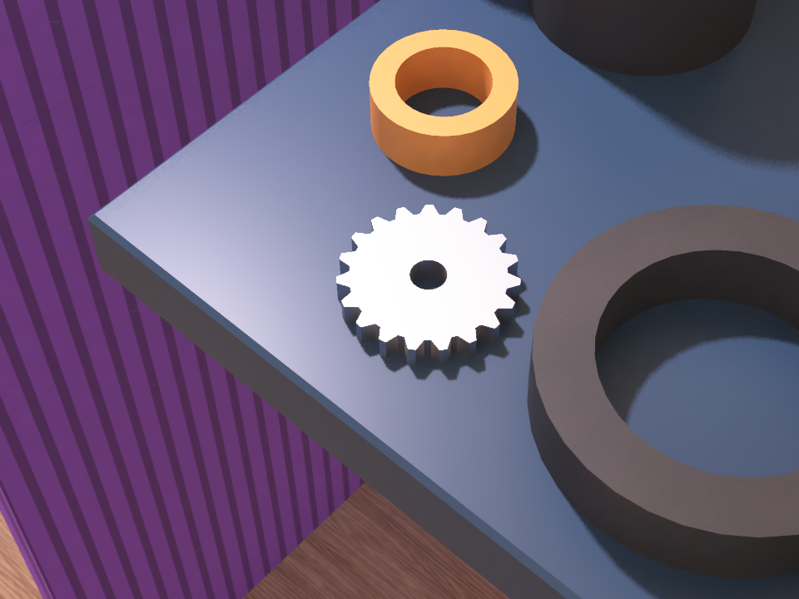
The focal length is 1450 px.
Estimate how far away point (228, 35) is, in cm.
75.1
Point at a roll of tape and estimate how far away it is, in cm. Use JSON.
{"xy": [446, 70], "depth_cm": 49.2}
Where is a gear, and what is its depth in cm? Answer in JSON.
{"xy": [428, 313], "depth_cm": 43.2}
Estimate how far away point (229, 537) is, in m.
1.093
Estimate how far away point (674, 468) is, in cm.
38.1
